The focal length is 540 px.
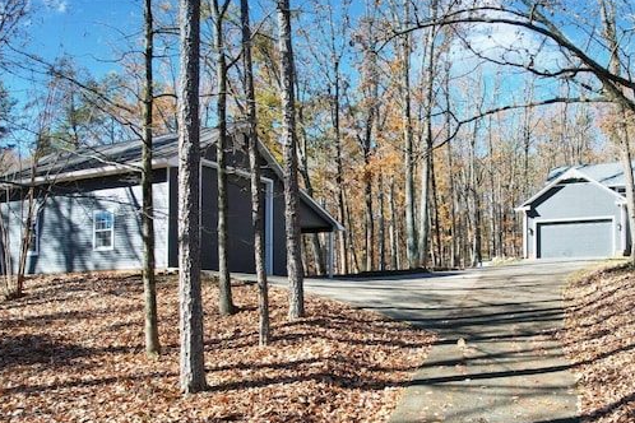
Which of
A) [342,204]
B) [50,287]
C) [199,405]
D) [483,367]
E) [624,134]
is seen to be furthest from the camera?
[342,204]

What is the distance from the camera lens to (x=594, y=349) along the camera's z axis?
7.79 m

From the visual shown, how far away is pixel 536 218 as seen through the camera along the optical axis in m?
31.7

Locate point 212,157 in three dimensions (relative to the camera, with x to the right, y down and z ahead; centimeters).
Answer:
(-324, -168, 1696)

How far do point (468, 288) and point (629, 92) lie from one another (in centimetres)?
830

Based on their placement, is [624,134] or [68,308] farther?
[624,134]

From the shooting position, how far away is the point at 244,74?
10.1 metres

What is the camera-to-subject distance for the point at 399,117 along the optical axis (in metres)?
27.6

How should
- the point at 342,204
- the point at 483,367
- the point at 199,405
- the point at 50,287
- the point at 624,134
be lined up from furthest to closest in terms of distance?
the point at 342,204
the point at 624,134
the point at 50,287
the point at 483,367
the point at 199,405

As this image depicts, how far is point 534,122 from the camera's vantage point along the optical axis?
40.0 meters

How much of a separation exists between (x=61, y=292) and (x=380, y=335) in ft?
27.3

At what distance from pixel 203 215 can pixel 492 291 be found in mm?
8713

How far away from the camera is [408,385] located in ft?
24.3

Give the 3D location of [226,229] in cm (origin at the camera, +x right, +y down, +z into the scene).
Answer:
(-178, 36, 1074)

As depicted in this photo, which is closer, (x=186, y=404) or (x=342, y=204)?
(x=186, y=404)

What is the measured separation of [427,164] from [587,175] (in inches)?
491

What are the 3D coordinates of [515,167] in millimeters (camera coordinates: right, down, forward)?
(16355, -3630, 43596)

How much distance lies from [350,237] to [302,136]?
797 cm

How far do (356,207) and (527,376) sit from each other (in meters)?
33.8

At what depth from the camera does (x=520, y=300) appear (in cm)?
1244

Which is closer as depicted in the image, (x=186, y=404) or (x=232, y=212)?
(x=186, y=404)

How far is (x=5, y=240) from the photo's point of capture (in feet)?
45.3

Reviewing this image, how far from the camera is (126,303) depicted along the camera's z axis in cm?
1208
